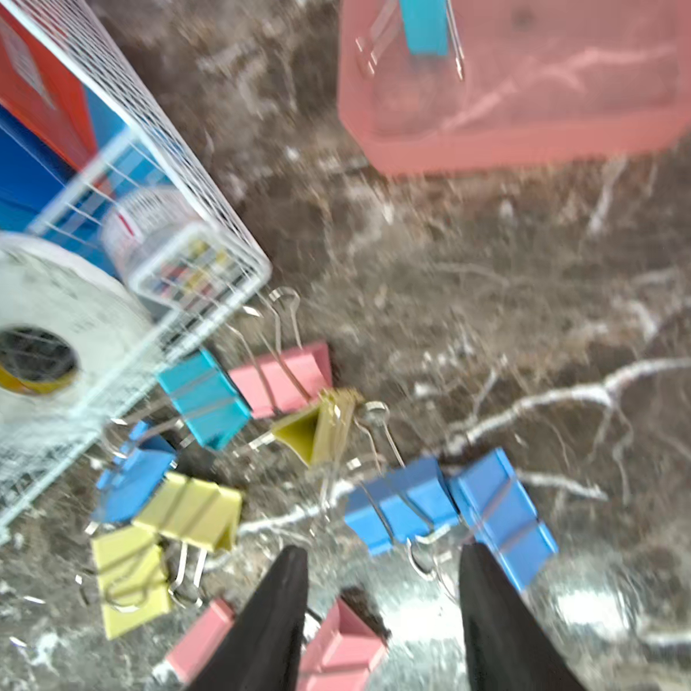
1. Sweeping your eyes across this photo in one direction, from which side, right or left, should you start so that the blue clip near (487, 490) is seen before the pink clip near (307, 361)?
[A] right [B] left
A
2. With y pointing up, when moving the mouse from the pink clip near (307, 361) to the blue clip near (487, 490), is the vertical offset negative or positive?
[A] positive [B] negative
B
3. Scanning the photo from the right edge inward, does the pink clip near (307, 361) show up earlier than the blue clip near (487, 490)?
[A] no [B] yes
A
